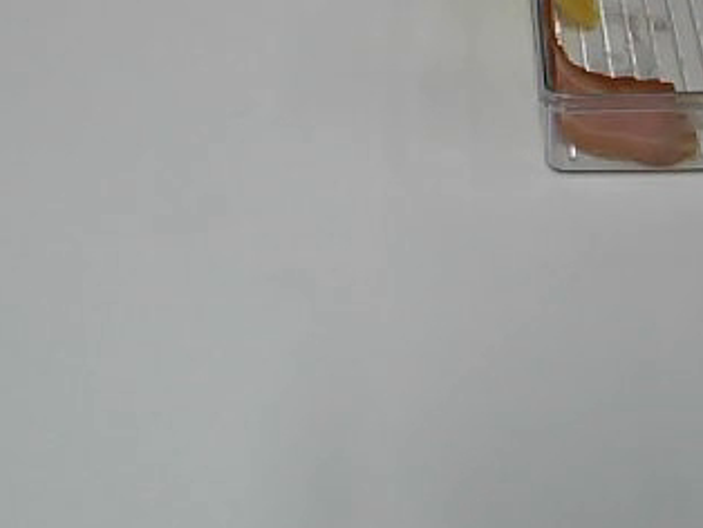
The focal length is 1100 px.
**Question:** What's the depth to the point at 225,479?
**Answer:** 38.9 centimeters

**Question:** Depth order question: does the point at 417,74 come after the point at 688,247 going away from the camera? Answer yes or no.
**Answer:** Yes

**Question:** So how far away from us is the point at 189,155 in this picture?
**Answer:** 48.5 centimeters

**Question:** Depth to the point at 267,325, please.
**Answer:** 42.8 centimeters

**Question:** Estimate the distance from the camera to the point at 48,446.
**Answer:** 40.1 centimeters

**Question:** Report the depth value at the point at 292,450.
**Answer:** 39.4 centimeters

**Question:** distance from the point at 688,247 to the point at 225,479?
**Answer:** 20.4 centimeters

